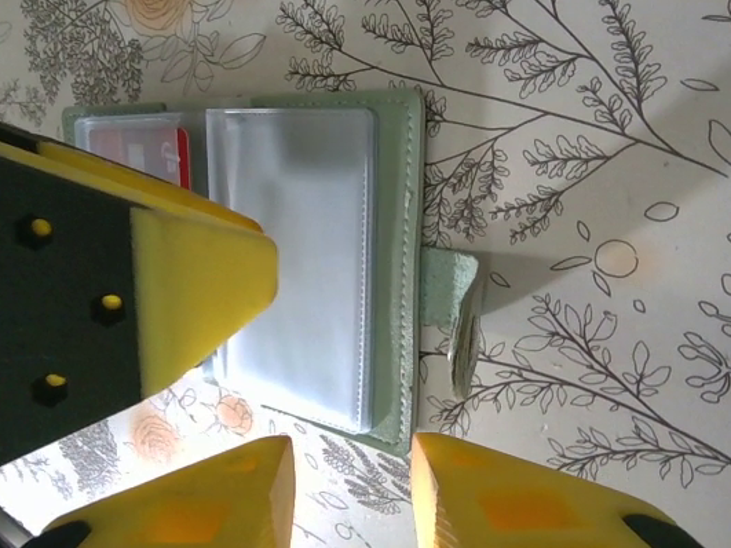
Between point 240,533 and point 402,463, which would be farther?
point 402,463

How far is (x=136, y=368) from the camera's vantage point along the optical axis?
0.318 ft

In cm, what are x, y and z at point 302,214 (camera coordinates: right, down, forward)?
(-1.9, -1.8, 15.9)

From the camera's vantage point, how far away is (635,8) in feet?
0.366

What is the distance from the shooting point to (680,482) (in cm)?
12.8

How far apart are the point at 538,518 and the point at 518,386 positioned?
0.072 m

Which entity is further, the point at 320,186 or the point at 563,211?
the point at 320,186

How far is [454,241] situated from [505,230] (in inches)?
0.56

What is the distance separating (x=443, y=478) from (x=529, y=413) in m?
0.076

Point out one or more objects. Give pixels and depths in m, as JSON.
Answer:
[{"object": "red card", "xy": [130, 146], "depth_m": 0.189}]

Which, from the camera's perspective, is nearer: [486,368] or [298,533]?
[486,368]

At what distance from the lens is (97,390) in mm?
95

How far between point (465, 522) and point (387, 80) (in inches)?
4.48

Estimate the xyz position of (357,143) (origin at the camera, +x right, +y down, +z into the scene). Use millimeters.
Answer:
(-2, -36, 146)

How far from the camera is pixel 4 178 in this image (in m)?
0.081

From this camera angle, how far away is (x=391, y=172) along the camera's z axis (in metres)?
0.146

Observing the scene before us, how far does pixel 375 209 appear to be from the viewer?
0.489 ft

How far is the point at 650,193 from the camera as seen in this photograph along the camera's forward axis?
11.8 cm
